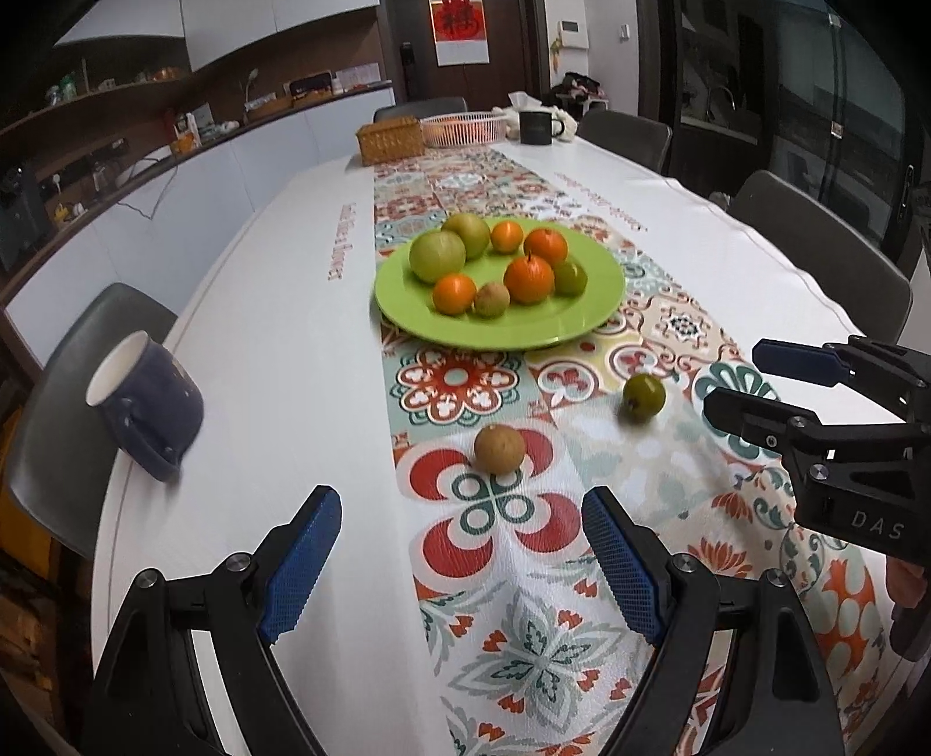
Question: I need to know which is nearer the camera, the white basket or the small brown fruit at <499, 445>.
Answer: the small brown fruit

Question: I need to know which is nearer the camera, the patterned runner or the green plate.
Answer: the patterned runner

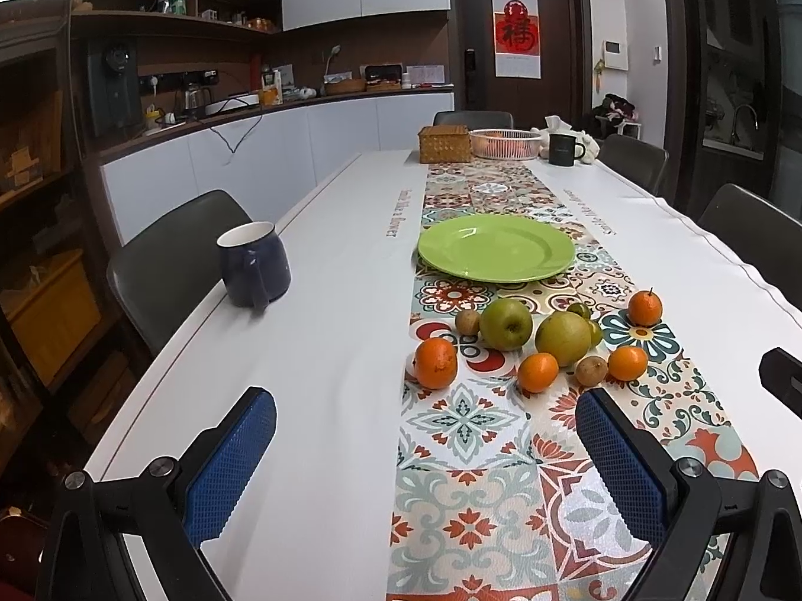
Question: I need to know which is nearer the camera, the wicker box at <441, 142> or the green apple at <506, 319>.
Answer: the green apple

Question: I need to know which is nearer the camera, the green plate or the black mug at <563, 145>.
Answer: the green plate

